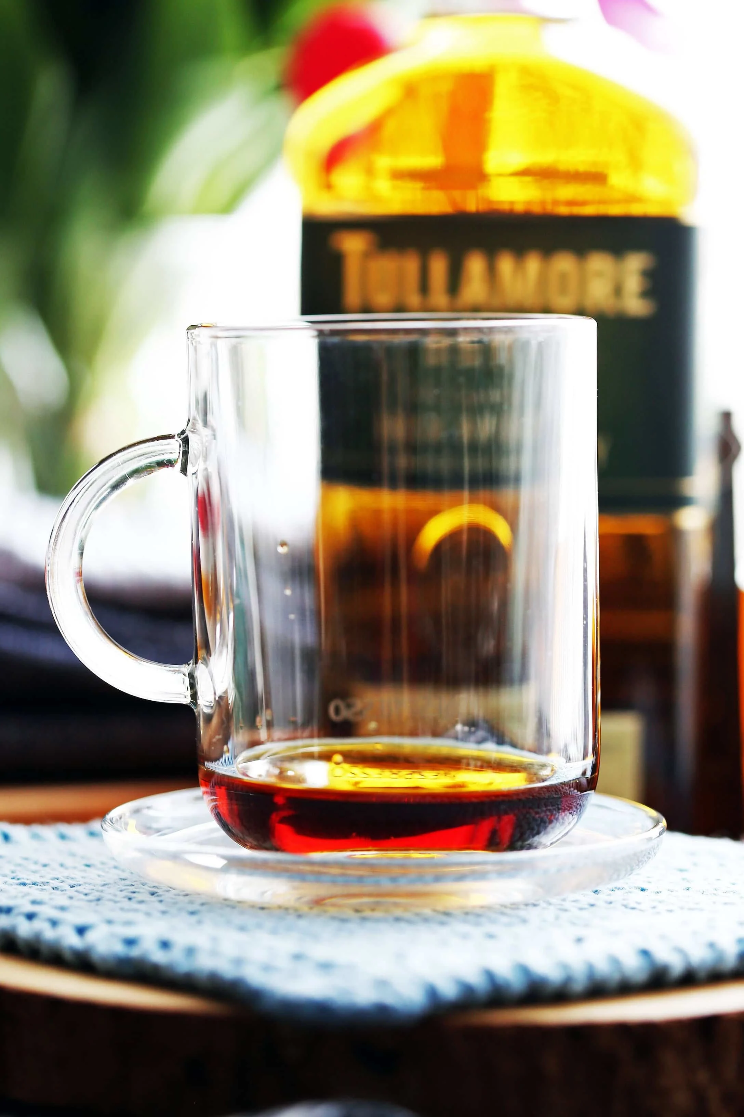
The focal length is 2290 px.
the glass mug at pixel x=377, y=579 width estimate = 3.6 inches
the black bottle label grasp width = 2.8 inches
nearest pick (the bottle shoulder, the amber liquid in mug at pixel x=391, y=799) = the amber liquid in mug
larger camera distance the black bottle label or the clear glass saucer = the black bottle label
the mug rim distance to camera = 14.8 inches
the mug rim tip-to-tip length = 2.7 inches
